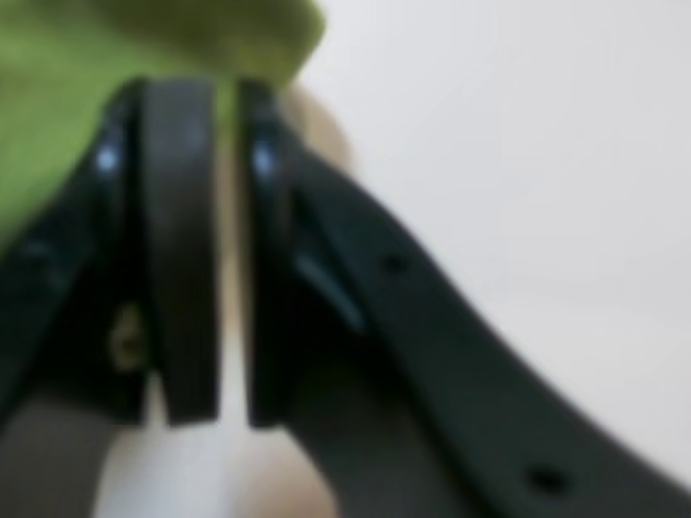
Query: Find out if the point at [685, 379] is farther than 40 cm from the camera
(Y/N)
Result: N
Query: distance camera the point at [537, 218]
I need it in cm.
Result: ~17.5 cm
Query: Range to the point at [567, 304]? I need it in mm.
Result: ~173 mm
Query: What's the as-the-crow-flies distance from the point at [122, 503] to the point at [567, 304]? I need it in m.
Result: ~0.096 m
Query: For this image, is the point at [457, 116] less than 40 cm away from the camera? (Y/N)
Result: Y
